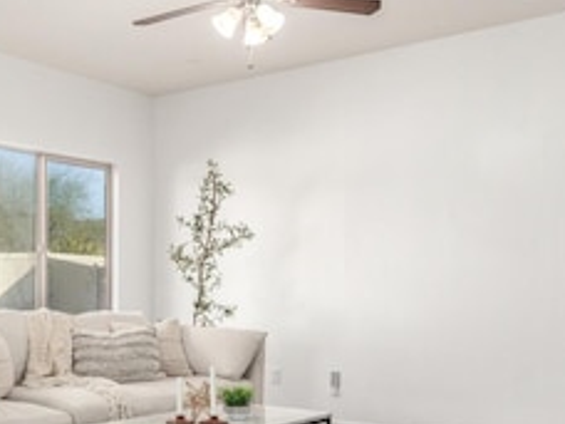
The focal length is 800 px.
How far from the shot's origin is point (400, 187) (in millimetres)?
5942

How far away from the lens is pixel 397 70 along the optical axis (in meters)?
6.04

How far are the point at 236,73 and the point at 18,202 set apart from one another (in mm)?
2030

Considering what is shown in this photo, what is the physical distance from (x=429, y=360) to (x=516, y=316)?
0.65m

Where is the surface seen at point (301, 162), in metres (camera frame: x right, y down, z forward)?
(0.12, -0.37, 6.40)

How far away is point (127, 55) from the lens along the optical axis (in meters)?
5.97

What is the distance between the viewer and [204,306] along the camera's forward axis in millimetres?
6143

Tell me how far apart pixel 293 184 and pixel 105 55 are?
5.74 feet

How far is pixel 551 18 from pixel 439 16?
2.29 ft

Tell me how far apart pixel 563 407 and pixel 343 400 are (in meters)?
1.53

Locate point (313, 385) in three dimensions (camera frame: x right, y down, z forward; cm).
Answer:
(23, 135, 612)

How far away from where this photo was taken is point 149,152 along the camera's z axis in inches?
283

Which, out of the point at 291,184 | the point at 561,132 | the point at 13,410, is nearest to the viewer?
the point at 13,410

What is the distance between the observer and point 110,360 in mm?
4688

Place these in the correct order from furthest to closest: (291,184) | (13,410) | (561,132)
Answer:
(291,184) → (561,132) → (13,410)

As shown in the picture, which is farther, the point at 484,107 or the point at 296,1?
the point at 484,107

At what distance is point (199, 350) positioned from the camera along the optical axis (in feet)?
16.9

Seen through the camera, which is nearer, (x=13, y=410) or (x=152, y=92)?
(x=13, y=410)

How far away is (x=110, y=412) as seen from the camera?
4010 mm

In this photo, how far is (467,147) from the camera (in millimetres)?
5712

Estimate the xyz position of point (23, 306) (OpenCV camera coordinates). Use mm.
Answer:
(-2008, 724, 5913)

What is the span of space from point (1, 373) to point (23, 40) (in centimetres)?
257

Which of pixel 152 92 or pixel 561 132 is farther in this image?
pixel 152 92
